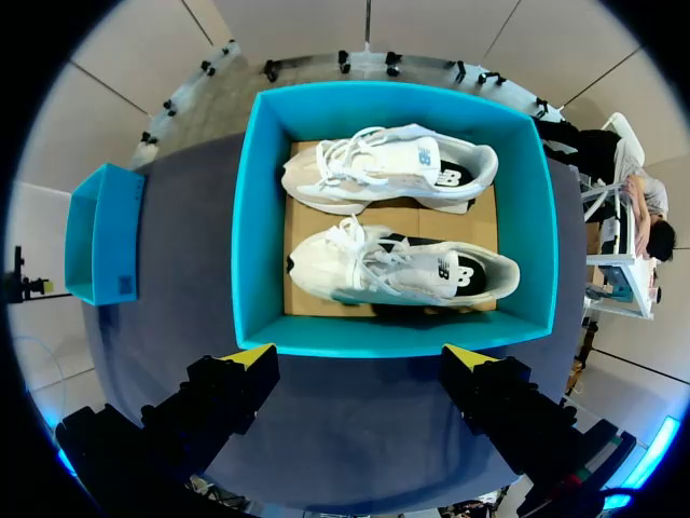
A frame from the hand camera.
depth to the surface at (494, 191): 33.7cm
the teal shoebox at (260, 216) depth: 24.7cm
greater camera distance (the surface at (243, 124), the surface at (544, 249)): The surface at (243, 124)
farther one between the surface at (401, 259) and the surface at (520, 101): The surface at (520, 101)
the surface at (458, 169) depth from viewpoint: 29.2cm
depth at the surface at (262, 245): 25.8cm
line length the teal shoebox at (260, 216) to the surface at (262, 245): 3.6cm
